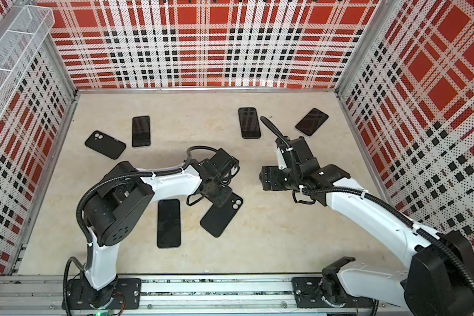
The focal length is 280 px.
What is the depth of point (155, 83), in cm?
127.4
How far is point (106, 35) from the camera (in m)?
1.06
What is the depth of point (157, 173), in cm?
57.2
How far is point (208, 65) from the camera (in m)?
1.21
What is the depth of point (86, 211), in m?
0.51
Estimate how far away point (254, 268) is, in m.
0.79
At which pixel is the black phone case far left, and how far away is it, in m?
(101, 142), 1.067 m
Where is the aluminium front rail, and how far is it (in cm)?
(27, 293), 76.4 cm
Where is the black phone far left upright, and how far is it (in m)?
(141, 131), 1.218 m
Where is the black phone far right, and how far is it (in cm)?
(313, 120), 115.7 cm
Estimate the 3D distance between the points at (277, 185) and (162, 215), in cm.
36.3
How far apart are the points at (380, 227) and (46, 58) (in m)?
1.15
